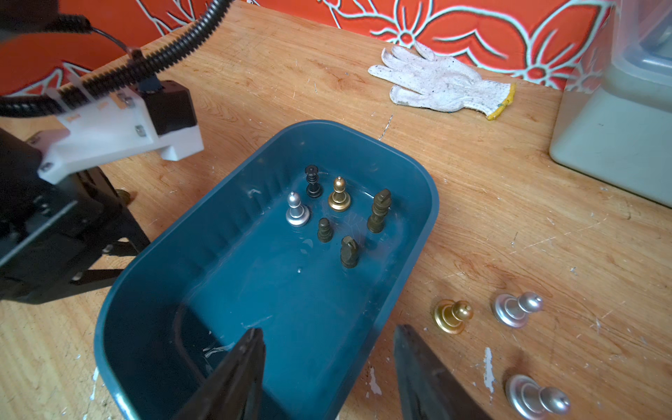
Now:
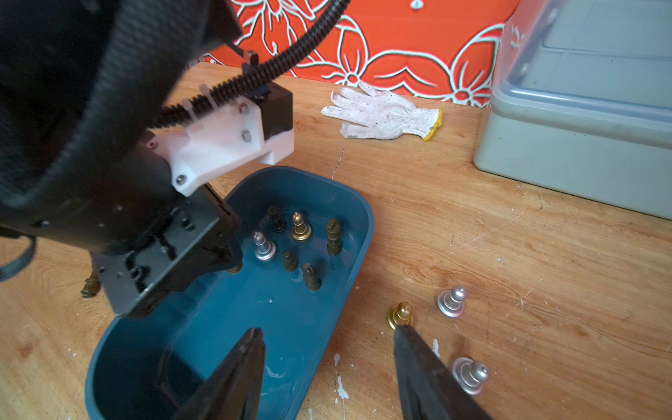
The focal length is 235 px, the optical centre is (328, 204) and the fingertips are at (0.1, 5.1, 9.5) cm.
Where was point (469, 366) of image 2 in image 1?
[538, 390]
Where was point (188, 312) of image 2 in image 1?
[208, 267]
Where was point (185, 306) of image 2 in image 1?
[206, 260]
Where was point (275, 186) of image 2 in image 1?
[318, 144]
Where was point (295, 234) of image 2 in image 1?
[333, 202]
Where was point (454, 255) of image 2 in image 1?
[516, 255]
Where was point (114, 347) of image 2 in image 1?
[125, 298]
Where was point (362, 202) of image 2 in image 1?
[424, 177]
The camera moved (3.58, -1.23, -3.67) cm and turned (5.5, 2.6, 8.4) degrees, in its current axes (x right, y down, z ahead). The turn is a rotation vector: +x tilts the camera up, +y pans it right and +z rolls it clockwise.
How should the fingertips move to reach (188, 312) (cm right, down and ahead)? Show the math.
In image 1: (208, 267)
Lens distortion: small
Without the rotation = (208, 267) rotated by (-5.5, -2.6, -8.4) degrees = (203, 313)
Disparity in x = 203 - 188 = 15 px
Pixels from centre = 203 - 328 = -125 px
Depth = (focal length * move right - pixels from centre * move ahead) / disparity = (235 * 3.58 - (-125) * (-3.67)) / 15 = (841.3 - 458.75) / 15 = 382.55 / 15 = 25.5 cm
Right of the camera ≈ -15.3 cm
Down from the camera ≈ 10.9 cm
From the fingertips = (right, down, depth) - fingertips = (-15.3, 10.9, 25.5) - (0.1, 5.1, 9.5) = (-15.4, 5.8, 16.0) cm
Between the fingers? no
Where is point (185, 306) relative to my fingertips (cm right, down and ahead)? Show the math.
In image 1: (206, 260)
Lens distortion: small
Without the rotation = (206, 260) rotated by (-5.5, -2.6, -8.4) degrees = (200, 305)
Disparity in x = 200 - 185 = 15 px
Pixels from centre = 200 - 328 = -128 px
Depth = (focal length * move right - pixels from centre * move ahead) / disparity = (235 * 3.58 - (-128) * (-3.67)) / 15 = (841.3 - 469.76) / 15 = 371.54 / 15 = 24.8 cm
Right of the camera ≈ -15.1 cm
Down from the camera ≈ 10.0 cm
From the fingertips = (right, down, depth) - fingertips = (-15.1, 10.0, 24.8) - (0.1, 5.1, 9.5) = (-15.2, 4.9, 15.3) cm
Between the fingers? no
